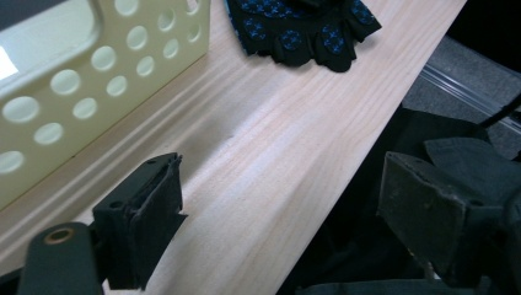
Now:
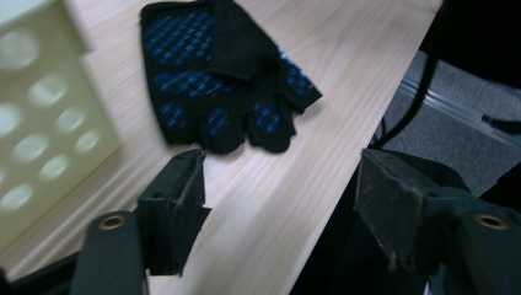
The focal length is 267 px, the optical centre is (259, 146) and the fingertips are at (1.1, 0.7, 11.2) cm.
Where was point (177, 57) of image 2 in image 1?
out of view
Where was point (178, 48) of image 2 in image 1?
out of view
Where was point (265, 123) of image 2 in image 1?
[332, 43]
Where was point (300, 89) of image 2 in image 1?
[363, 18]
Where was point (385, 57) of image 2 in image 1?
[434, 6]
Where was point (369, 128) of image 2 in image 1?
[419, 62]
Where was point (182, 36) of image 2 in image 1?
out of view
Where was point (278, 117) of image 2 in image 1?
[342, 41]
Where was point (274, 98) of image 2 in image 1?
[339, 25]
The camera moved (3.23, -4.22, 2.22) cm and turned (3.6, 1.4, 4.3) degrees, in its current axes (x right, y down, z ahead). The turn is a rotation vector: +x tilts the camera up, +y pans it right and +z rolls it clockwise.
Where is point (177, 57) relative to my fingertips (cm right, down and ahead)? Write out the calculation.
Match in image 1: out of view, so can't triangulate
Depth by eye ≈ 15.5 cm
Right of the camera = (x - centre x) · depth / focal length = (177 - 259) · 15.5 / 267 = -4.8 cm
Down from the camera = (y - centre y) · depth / focal length = (57 - 146) · 15.5 / 267 = -5.2 cm
Offset = (right, down, depth) - fingertips = (-4.8, -5.2, 15.5) - (1.1, 0.7, 11.2) = (-5.9, -5.9, 4.3) cm
Would the fingertips close on that exact spot? no
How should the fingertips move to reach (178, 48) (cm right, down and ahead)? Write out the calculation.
Match in image 1: out of view, so can't triangulate
Depth by eye ≈ 15.9 cm
Right of the camera = (x - centre x) · depth / focal length = (178 - 259) · 15.9 / 267 = -4.8 cm
Down from the camera = (y - centre y) · depth / focal length = (48 - 146) · 15.9 / 267 = -5.8 cm
Offset = (right, down, depth) - fingertips = (-4.8, -5.8, 15.9) - (1.1, 0.7, 11.2) = (-5.9, -6.5, 4.7) cm
Would the fingertips close on that exact spot? no
